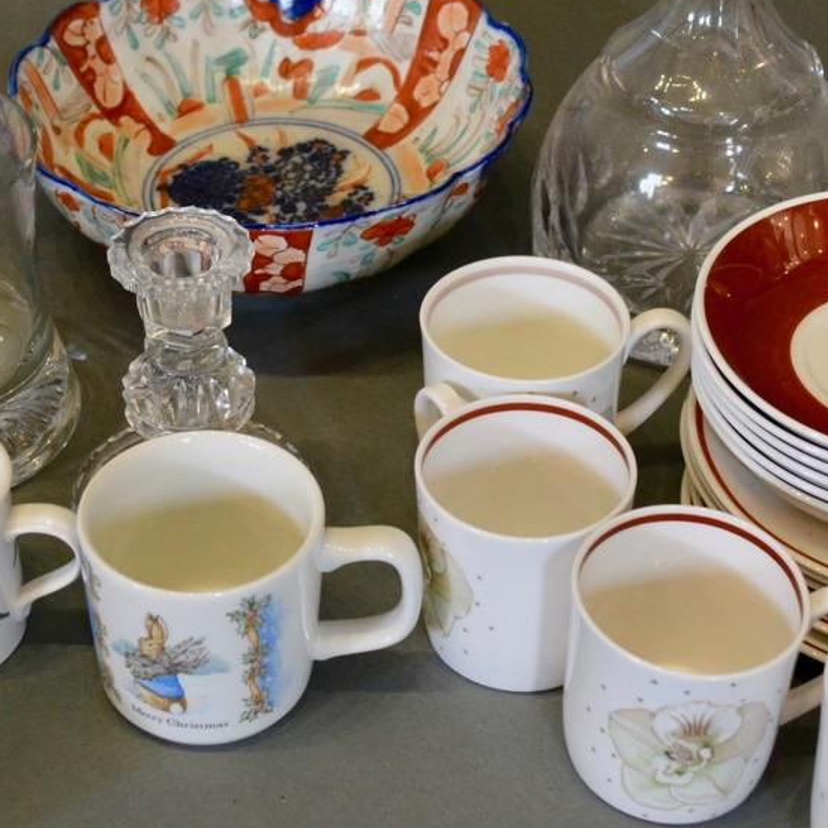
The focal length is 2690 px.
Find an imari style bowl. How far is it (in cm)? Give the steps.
Position in the image: (278, 107)
Edges: (12, 93), (525, 111)
Apparent span = √((525 − 12)² + (111 − 93)²) = 513 px
Actual span ≈ 20.9 cm
Depth = focal length × actual span ÷ apparent span = 2690 × 20.9 ÷ 513 = 109.6 cm
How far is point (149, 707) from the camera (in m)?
0.832
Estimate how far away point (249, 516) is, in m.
0.857
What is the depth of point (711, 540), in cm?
82.4
